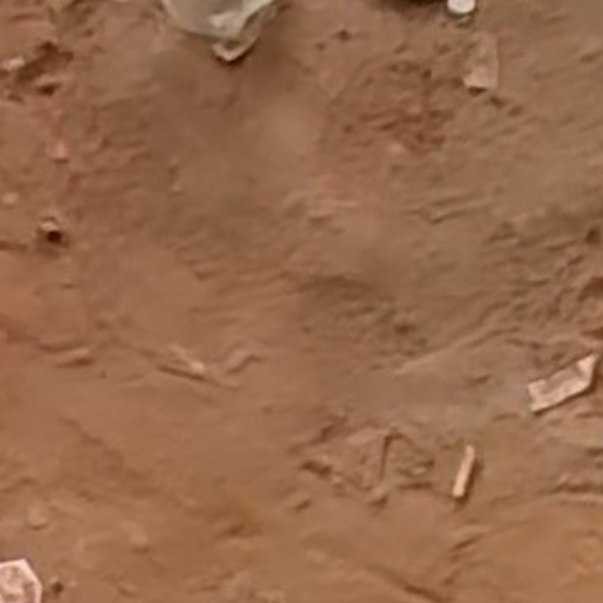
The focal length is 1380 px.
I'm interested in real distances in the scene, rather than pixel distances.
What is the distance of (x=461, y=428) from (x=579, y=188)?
0.261 m

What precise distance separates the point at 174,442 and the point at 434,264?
0.274 m

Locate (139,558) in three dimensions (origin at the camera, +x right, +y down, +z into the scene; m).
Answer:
(-0.128, 0.203, 1.075)

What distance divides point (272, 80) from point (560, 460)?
0.447 meters

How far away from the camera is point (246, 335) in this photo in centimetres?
117.2

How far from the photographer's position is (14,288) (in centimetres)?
118.6

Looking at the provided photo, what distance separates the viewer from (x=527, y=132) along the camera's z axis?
1278mm

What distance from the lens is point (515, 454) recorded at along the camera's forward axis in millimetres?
1115

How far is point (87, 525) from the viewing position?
108.9 cm

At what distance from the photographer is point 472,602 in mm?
1048

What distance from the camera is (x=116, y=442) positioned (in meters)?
1.127

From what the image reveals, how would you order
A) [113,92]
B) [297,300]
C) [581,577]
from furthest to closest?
[113,92]
[297,300]
[581,577]

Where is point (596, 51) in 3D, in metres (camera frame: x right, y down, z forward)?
(0.271, -0.229, 1.312)

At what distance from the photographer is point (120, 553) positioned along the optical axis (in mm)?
1075

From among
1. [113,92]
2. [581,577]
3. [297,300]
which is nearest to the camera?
[581,577]

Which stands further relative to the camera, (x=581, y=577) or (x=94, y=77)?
(x=94, y=77)

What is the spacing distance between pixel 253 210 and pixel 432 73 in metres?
0.227

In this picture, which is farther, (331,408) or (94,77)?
(94,77)

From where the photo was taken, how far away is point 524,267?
1204 mm

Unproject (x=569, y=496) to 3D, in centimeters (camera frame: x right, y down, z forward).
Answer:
(21.2, 15.5, 109.7)

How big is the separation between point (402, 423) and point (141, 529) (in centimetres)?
22.9

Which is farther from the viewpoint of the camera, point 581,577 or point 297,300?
point 297,300

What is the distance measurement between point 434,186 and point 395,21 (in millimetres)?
185
